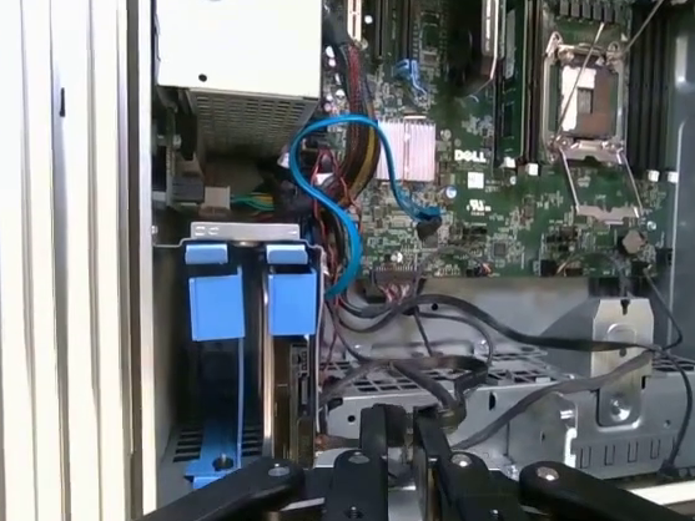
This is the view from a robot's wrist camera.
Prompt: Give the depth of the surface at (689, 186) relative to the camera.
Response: Estimated at 41.5 cm.

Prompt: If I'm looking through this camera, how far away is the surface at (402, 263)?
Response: Looks like 36.5 cm.

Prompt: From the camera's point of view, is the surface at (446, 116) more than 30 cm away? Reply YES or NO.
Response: YES

